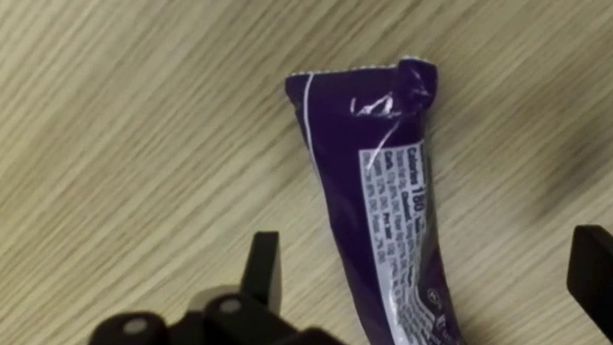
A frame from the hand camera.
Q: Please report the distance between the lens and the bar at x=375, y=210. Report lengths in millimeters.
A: 166 mm
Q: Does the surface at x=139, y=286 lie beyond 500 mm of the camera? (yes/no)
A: no
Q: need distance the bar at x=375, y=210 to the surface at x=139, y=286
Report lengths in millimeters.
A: 111 mm
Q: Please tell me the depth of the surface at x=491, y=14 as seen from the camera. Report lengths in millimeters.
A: 166 mm
